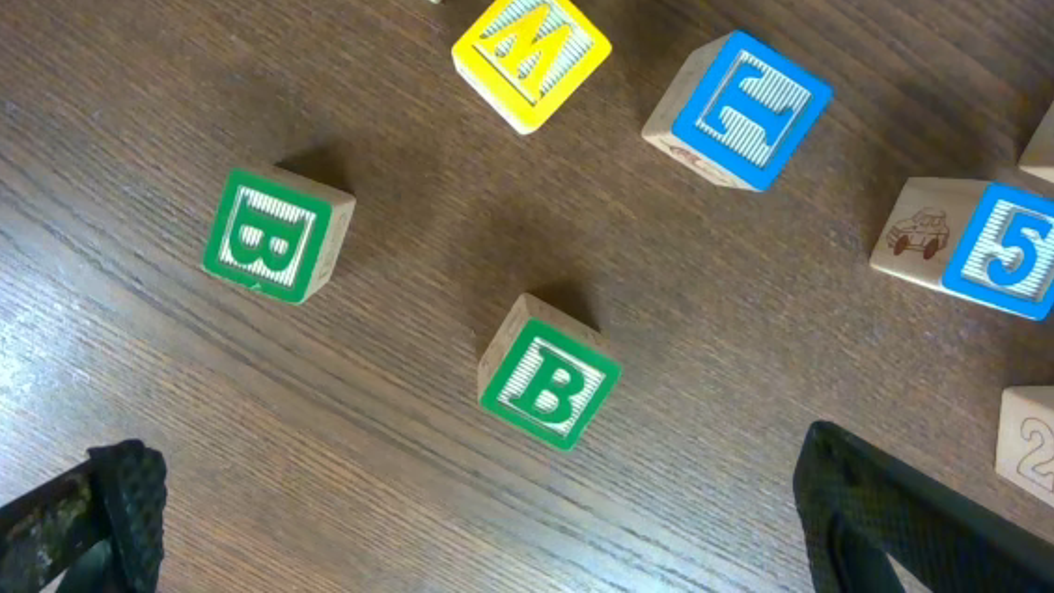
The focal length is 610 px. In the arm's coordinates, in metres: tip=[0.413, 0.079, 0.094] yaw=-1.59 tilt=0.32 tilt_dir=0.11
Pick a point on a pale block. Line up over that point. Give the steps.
Pale block: at (1026, 450)
Spot straight below the gripper: (471, 319)
Gap right in the image ≈ 0.173 m
Gap up in the image ≈ -0.035 m
Image right, in the arm's axes = (cos(yaw), sin(yaw)) = (cos(-1.59), sin(-1.59)) = (-0.019, -1.000)
Image up, in the arm's axes = (-sin(yaw), cos(yaw)) = (1.000, -0.019)
Move = gap right * image right + gap up * image up = 0.173 * (-0.019, -1.000) + (-0.035) * (1.000, -0.019) = (-0.038, -0.172) m
New position = tip + move = (0.413, 0.079) + (-0.038, -0.172) = (0.375, -0.093) m
Distance to move = sqrt((-0.038)^2 + (-0.172)^2) = 0.176 m
Lined up before the move (within 0.02 m)? 0.176 >= 0.02, so no
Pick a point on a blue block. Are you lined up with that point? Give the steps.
Blue block: at (1002, 273)
Spot straight below the gripper: (471, 319)
Gap right in the image ≈ 0.139 m
Gap up in the image ≈ 0.024 m
Image right, in the arm's axes = (cos(yaw), sin(yaw)) = (cos(-1.59), sin(-1.59)) = (-0.019, -1.000)
Image up, in the arm's axes = (-sin(yaw), cos(yaw)) = (1.000, -0.019)
Move = gap right * image right + gap up * image up = 0.139 * (-0.019, -1.000) + 0.024 * (1.000, -0.019) = (0.021, -0.139) m
New position = tip + move = (0.413, 0.079) + (0.021, -0.139) = (0.434, -0.060) m
Distance to move = sqrt(0.021^2 + (-0.139)^2) = 0.141 m
Lined up (within 0.02 m)? 0.141 >= 0.02, so no
